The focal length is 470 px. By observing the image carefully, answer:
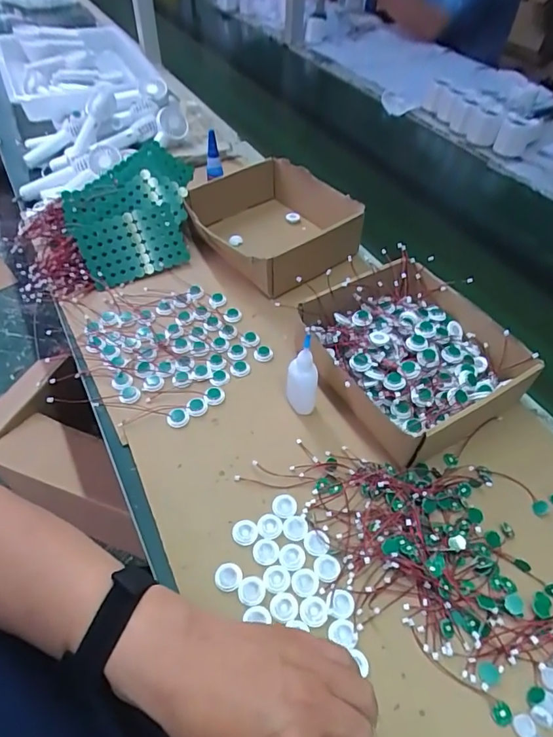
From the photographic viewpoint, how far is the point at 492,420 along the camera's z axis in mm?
511

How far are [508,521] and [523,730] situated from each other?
159 millimetres

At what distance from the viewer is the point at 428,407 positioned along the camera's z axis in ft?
1.564

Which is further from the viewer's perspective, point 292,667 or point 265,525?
point 265,525

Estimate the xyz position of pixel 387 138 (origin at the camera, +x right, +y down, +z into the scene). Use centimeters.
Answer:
(27.8, -57.7, 116.7)

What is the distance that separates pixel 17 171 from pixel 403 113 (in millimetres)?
861

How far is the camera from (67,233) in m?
0.640

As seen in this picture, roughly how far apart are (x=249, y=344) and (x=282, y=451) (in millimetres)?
157

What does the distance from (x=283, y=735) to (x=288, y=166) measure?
2.259ft

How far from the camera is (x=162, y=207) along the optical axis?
0.676m

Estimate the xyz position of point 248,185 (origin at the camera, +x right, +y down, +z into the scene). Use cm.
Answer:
(-4.5, -29.5, 75.0)

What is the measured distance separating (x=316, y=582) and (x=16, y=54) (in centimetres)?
140.9

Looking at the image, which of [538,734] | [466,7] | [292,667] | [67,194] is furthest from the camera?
[466,7]

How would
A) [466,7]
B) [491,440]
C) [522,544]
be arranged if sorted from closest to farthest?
[522,544] < [491,440] < [466,7]

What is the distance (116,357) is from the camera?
55.9 cm

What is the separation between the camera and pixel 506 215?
0.910m

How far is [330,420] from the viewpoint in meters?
0.505

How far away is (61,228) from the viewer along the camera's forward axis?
0.645 m

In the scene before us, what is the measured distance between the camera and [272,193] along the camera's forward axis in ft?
2.542

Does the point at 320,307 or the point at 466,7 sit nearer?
the point at 320,307

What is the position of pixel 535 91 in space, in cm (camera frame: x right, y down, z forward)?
(60.1, -64.2, 108.0)

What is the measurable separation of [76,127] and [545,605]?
100.5 centimetres

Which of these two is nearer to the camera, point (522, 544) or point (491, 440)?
point (522, 544)
